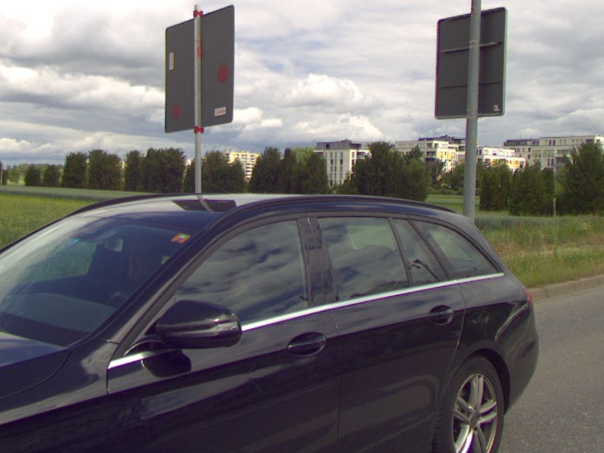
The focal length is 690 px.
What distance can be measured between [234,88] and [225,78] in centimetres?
18

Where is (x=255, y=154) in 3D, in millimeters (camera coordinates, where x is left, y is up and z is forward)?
(4689, 6719, 67282)

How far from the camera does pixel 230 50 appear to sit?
19.4 ft

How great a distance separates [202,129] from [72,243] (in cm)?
278

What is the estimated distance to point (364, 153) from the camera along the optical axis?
188ft

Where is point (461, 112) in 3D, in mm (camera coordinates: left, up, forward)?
(-2515, 1785, 11552)

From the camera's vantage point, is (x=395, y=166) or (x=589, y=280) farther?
(x=395, y=166)

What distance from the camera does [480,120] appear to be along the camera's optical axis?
439 inches

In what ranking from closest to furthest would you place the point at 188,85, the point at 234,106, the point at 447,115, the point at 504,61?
the point at 234,106, the point at 188,85, the point at 504,61, the point at 447,115

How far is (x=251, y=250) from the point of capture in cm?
328

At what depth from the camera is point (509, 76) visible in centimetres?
1100

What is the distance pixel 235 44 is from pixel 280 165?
5954 cm

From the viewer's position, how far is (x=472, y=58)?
36.8ft

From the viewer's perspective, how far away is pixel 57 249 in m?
3.54

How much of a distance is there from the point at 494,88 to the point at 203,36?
20.7 feet

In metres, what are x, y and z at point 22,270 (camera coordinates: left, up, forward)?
(1.41, -0.22, 3.35)

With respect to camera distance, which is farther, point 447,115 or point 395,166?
point 395,166

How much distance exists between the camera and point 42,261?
3411 millimetres

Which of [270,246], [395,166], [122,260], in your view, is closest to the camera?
[270,246]

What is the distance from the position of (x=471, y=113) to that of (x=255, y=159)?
57.0 metres

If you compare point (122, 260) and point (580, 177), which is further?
point (580, 177)

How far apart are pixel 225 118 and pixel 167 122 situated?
34.0 inches

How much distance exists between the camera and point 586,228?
34303 mm
